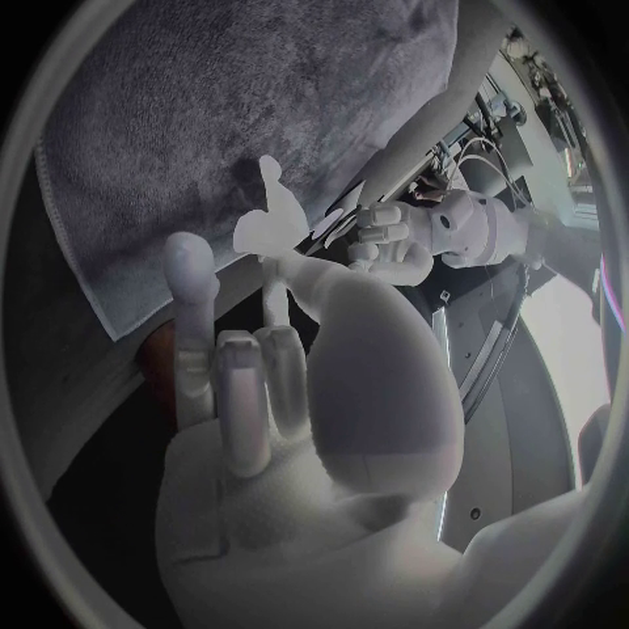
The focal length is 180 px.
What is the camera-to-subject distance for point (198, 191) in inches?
3.29

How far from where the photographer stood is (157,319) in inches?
5.68

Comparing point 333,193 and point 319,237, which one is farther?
point 319,237

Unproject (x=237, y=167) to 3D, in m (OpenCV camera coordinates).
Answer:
(-0.046, -0.076, 0.092)

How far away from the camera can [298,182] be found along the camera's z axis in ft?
0.53

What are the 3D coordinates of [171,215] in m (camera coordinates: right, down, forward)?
(-0.082, -0.047, 0.079)

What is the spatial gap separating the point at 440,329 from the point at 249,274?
265.5 cm

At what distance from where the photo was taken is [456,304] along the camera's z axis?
2079 millimetres

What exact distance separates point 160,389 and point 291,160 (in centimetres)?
22.5

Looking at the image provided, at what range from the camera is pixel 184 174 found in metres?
0.07

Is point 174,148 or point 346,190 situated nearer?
point 174,148

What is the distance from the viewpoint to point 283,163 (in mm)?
121

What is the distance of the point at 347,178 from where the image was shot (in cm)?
23.6

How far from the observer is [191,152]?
61mm

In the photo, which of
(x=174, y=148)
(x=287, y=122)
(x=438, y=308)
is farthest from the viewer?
(x=438, y=308)

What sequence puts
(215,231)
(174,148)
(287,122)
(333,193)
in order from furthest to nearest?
(333,193)
(215,231)
(287,122)
(174,148)

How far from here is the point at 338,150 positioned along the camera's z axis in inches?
6.03

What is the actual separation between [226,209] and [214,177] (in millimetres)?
32

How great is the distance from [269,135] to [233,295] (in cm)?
25.2

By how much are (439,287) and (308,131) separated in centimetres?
285.3

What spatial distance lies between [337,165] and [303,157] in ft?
0.24

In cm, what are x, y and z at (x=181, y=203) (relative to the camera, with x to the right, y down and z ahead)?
(-7.6, -5.2, 7.9)

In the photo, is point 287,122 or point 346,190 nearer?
point 287,122
